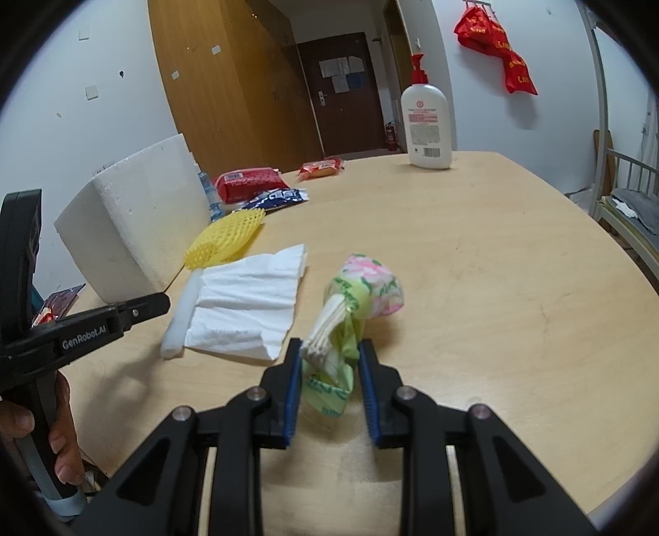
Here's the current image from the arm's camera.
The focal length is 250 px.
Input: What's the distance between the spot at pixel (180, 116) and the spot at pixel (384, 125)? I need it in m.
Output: 3.10 meters
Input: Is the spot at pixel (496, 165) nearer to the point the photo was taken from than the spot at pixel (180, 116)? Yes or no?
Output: yes
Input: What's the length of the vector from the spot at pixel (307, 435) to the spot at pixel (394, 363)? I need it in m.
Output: 0.06 meters
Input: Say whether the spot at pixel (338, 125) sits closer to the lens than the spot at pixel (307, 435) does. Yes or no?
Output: no
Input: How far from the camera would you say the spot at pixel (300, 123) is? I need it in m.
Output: 2.55 meters
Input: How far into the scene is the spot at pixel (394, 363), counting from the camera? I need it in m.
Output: 0.14 meters
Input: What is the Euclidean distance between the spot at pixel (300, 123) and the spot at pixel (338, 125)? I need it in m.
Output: 1.20 meters
